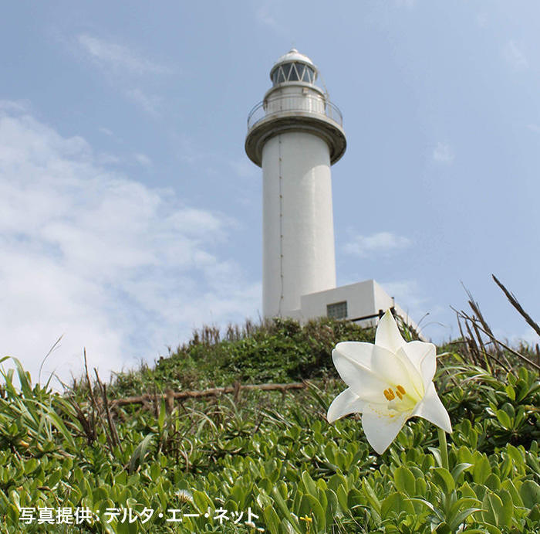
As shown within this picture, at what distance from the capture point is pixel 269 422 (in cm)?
385

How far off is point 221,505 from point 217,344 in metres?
11.3

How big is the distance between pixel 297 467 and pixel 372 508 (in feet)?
3.24

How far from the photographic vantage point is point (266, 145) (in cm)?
1983

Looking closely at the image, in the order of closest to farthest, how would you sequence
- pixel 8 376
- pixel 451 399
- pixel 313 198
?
pixel 451 399
pixel 8 376
pixel 313 198

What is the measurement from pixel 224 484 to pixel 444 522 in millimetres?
962

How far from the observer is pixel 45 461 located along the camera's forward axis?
276 centimetres

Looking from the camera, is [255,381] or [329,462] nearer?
[329,462]

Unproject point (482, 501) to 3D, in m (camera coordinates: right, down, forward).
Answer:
(0.53, 0.59, 1.39)

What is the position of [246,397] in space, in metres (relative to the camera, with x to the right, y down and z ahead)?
(-0.24, 1.30, 5.54)

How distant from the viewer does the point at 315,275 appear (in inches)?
699

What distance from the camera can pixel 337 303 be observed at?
1630cm

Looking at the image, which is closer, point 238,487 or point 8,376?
point 238,487

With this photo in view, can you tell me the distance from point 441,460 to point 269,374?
8344 millimetres

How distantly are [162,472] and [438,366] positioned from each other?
5.53 feet

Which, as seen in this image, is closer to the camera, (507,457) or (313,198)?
(507,457)

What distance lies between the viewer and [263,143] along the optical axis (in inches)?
791

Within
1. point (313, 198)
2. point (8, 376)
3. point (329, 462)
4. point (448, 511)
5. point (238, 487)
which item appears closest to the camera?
point (448, 511)

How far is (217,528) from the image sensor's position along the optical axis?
1.61 m

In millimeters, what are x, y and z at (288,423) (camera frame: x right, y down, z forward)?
(115, 949, 3373)

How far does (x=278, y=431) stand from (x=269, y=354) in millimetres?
7540

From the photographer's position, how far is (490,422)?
2436 millimetres

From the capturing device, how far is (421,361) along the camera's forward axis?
4.17 feet
